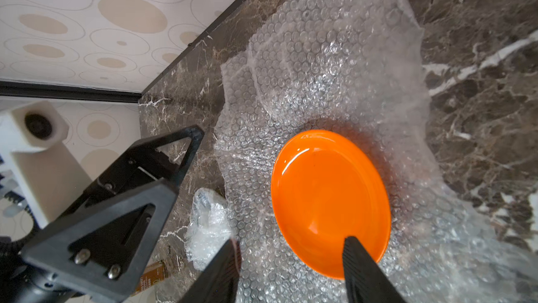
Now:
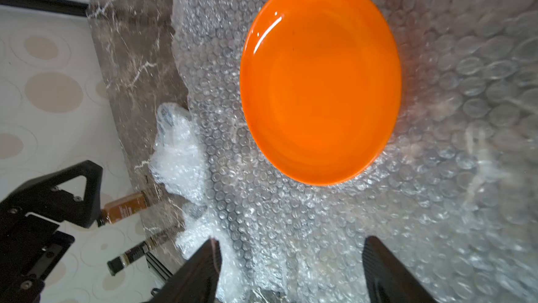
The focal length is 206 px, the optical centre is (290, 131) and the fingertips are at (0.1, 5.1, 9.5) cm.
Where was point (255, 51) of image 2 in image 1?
[285, 164]
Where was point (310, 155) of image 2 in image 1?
[323, 247]
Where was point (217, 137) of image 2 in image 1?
[248, 222]
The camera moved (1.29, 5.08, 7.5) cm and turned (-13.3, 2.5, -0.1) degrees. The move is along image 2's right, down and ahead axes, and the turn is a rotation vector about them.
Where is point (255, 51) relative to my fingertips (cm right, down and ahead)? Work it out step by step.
In image 1: (285, 164)
Lens distortion: small, but non-square pixels can throw off triangulation
Depth by eye ≈ 19.8 cm
Right of the camera ≈ -3.4 cm
Down from the camera ≈ -7.1 cm
From the fingertips = (right, down, depth) − fingertips = (-3.4, -7.1, 19.8) − (0.1, 5.1, 9.5) = (-3.5, -12.2, 10.3) cm
Would the fingertips close on that exact spot? no
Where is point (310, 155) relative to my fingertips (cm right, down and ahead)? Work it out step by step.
In image 1: (323, 247)
Lens distortion: small, but non-square pixels can throw off triangulation
Depth by eye ≈ 19.2 cm
Right of the camera ≈ 1.8 cm
Down from the camera ≈ 2.1 cm
From the fingertips = (right, down, depth) − fingertips = (1.8, 2.1, 19.2) − (0.1, 5.1, 9.5) = (1.7, -3.0, 9.7) cm
Would the fingertips close on that exact spot? no
